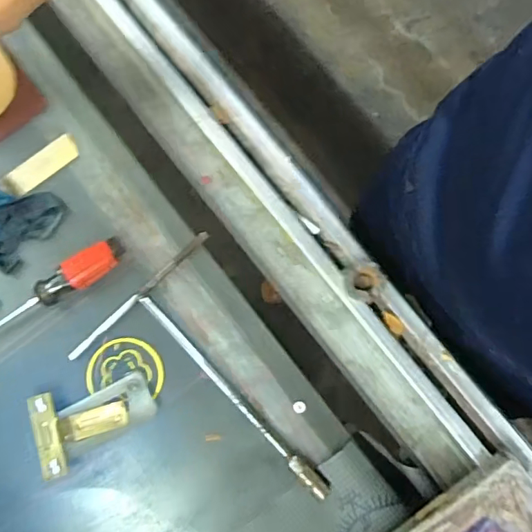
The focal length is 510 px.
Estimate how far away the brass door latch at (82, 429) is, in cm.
52.4
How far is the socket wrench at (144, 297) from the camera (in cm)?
53.0
